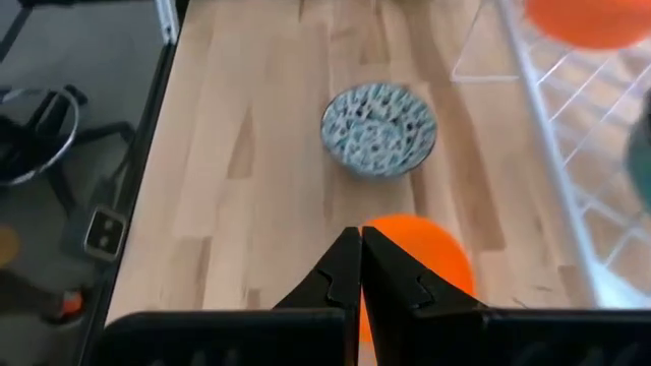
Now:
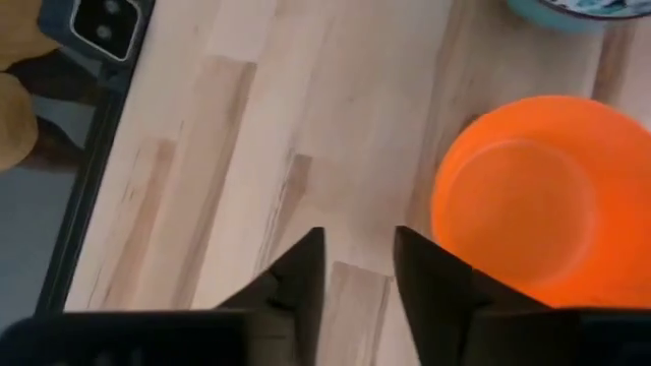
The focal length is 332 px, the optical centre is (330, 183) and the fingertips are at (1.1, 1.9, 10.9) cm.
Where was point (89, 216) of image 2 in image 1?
out of view
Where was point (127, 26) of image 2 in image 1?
[117, 234]
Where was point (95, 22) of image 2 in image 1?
[99, 235]
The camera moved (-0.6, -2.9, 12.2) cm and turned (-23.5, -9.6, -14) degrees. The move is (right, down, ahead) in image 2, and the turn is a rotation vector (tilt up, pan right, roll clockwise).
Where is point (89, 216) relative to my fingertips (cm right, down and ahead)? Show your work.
In image 1: out of view, so can't triangulate
Depth ≈ 24.6 cm
Right of the camera ≈ -18.1 cm
Down from the camera ≈ 2.4 cm
Offset = (right, down, depth) - fingertips = (-18.1, 2.4, 24.6) - (1.1, 1.9, 10.9) = (-19.2, 0.5, 13.7) cm
Would closing now pinch that exact spot? no
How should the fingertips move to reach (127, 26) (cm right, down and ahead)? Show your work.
In image 1: (117, 234)
Lens distortion: small
Without the rotation = (117, 234) rotated by (23.5, 9.6, 14) degrees = (191, 53)
Disparity in x = 191 - 127 = 64 px
Pixels from centre = 191 - 330 = -139 px
Depth = (focal length · move right - pixels from centre · move ahead) / disparity = (332 · (-0.6) - (-139) · 12.2) / 64 = (-199.2 - (-1695.8)) / 64 = 1496.6 / 64 = 23.4 cm
Right of the camera ≈ -14.5 cm
Down from the camera ≈ -11.2 cm
Offset = (right, down, depth) - fingertips = (-14.5, -11.2, 23.4) - (1.1, 1.9, 10.9) = (-15.6, -13.1, 12.5) cm
Would closing now pinch that exact spot? no
